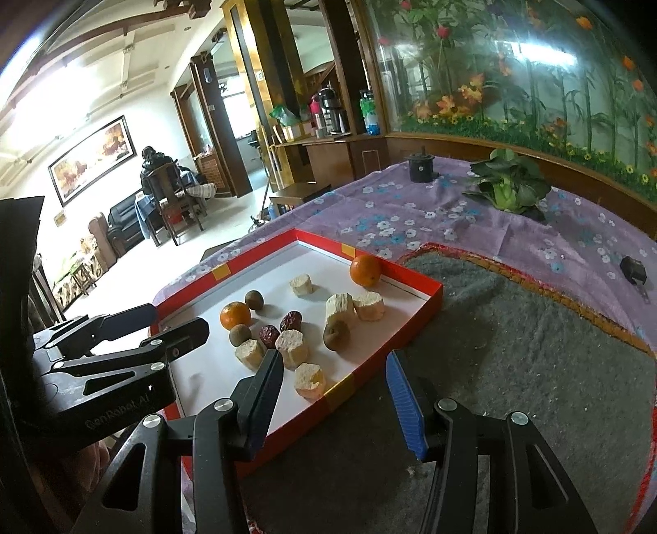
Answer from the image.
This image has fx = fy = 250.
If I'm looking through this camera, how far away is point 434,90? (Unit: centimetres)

95.8 centimetres

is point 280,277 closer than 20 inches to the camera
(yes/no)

Yes

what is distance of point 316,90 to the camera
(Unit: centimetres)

159.7 centimetres

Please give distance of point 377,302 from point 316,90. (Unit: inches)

85.0 inches

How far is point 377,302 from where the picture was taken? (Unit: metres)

0.229 metres

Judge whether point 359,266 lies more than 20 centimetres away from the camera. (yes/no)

Yes

